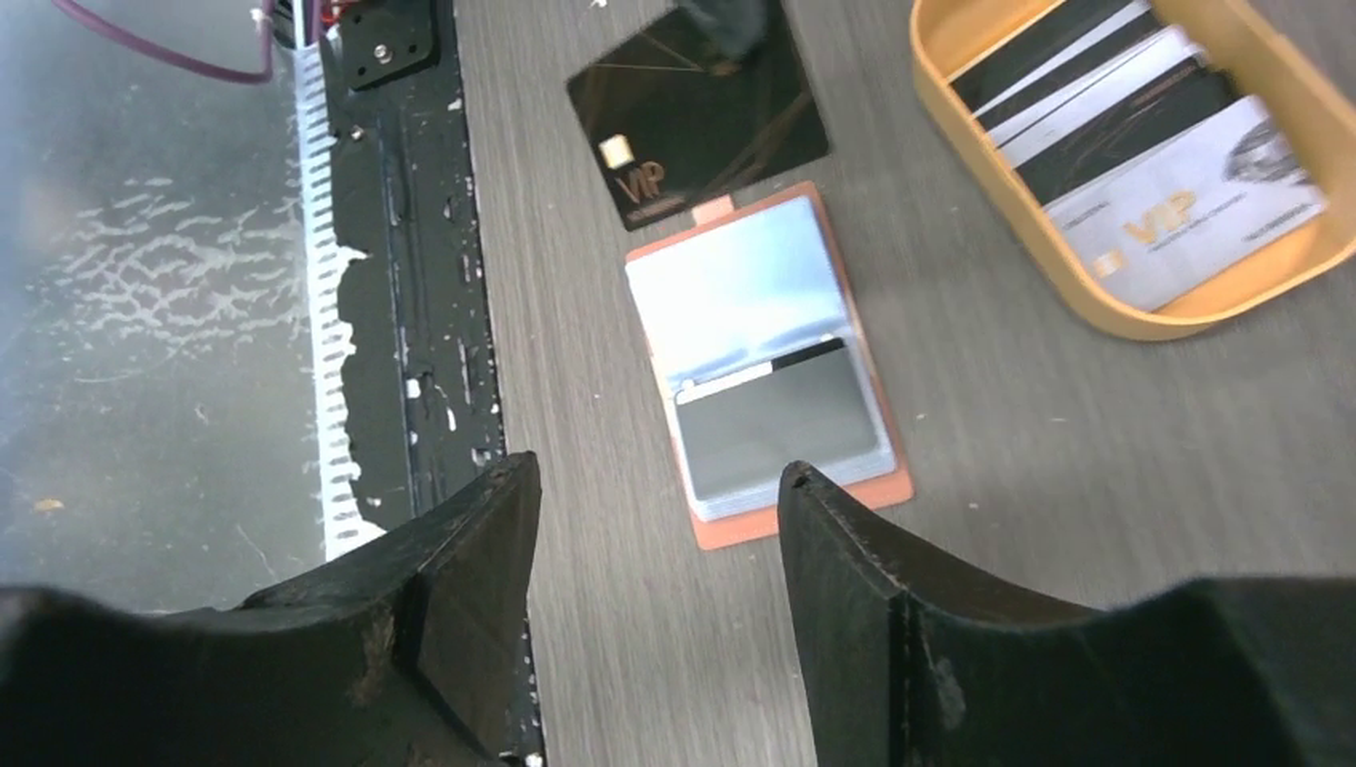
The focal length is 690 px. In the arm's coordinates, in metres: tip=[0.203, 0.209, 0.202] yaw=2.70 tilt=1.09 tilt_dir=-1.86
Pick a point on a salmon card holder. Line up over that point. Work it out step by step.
Salmon card holder: pixel (760, 355)
Where the gripper would land: (777, 501)
Offset right in the picture ≈ -0.004 m
Offset up in the picture ≈ 0.069 m
Picture right, in the arm's axes = (cos(yaw), sin(yaw)) = (cos(2.70), sin(2.70)) = (-0.904, 0.427)
Picture up, in the arm's axes = (-sin(yaw), cos(yaw)) = (-0.427, -0.904)
Move = offset right × picture right + offset up × picture up = -0.004 × (-0.904, 0.427) + 0.069 × (-0.427, -0.904) = (-0.026, -0.064) m
Goal = tip + move = (0.203, 0.209) + (-0.026, -0.064) = (0.177, 0.145) m
Length of the move = √((-0.026)² + (-0.064)²) = 0.069 m
Lined up to begin with (within 0.02 m)? 0.069 ≥ 0.02, so no
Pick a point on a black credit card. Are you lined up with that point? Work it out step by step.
Black credit card: pixel (1188, 91)
Where the gripper would land: (777, 501)
Offset right in the picture ≈ 0.177 m
Offset up in the picture ≈ 0.160 m
Picture right, in the arm's axes = (cos(yaw), sin(yaw)) = (cos(2.70), sin(2.70)) = (-0.904, 0.427)
Picture up, in the arm's axes = (-sin(yaw), cos(yaw)) = (-0.427, -0.904)
Move = offset right × picture right + offset up × picture up = 0.177 × (-0.904, 0.427) + 0.160 × (-0.427, -0.904) = (-0.228, -0.069) m
Goal = tip + move = (0.203, 0.209) + (-0.228, -0.069) = (-0.025, 0.140) m
Length of the move = √((-0.228)² + (-0.069)²) = 0.238 m
Lined up (within 0.02 m)? 0.238 ≥ 0.02, so no
